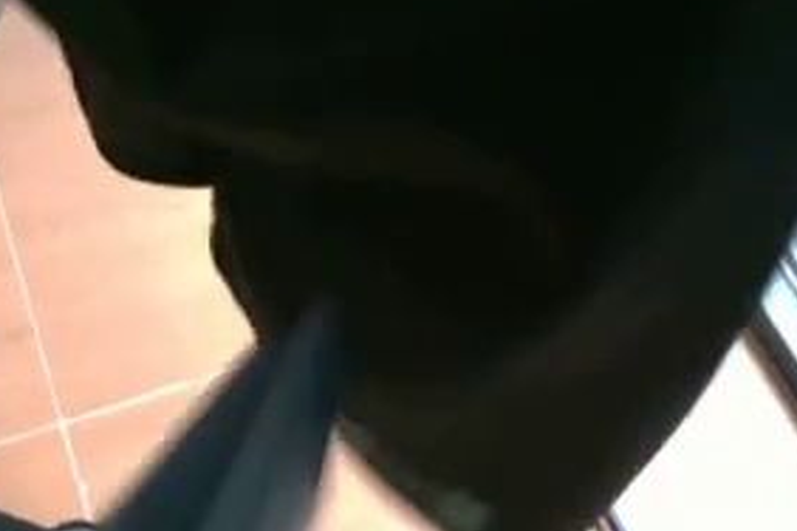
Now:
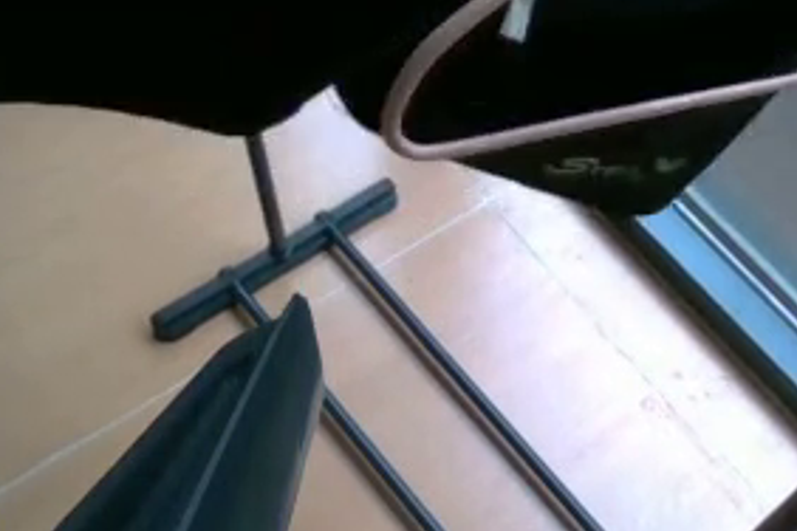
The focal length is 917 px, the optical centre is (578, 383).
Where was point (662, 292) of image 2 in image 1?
[764, 372]
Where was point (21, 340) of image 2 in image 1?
[159, 278]
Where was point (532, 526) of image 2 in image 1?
out of view
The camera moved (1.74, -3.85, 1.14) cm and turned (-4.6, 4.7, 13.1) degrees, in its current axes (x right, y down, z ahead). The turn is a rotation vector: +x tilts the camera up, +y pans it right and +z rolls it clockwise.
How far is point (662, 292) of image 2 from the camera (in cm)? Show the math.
Match in image 1: (764, 372)
Lens distortion: small
With the camera's turn undone = (764, 372) rotated by (4.6, -4.7, -13.1) degrees = (673, 266)
Parallax in y = 266 - 292 = -26 px
Pixels from centre = 266 - 383 = -117 px
Depth = (focal length * move down - pixels from centre * move ahead) / parallax = (917 * (-3.85) - (-117) * 1.14) / (-26) = (-3530.45 - (-133.38)) / (-26) = -3397.07 / (-26) = 130.7 cm
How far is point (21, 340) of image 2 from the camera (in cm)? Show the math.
Match in image 1: (159, 278)
Lens distortion: small
With the camera's turn undone = (159, 278) rotated by (4.6, -4.7, -13.1) degrees = (38, 309)
Parallax in y = 309 - 340 = -31 px
Pixels from centre = 309 - 383 = -74 px
Depth = (focal length * move down - pixels from centre * move ahead) / parallax = (917 * (-3.85) - (-74) * 1.14) / (-31) = (-3530.45 - (-84.36)) / (-31) = -3446.09 / (-31) = 111.2 cm
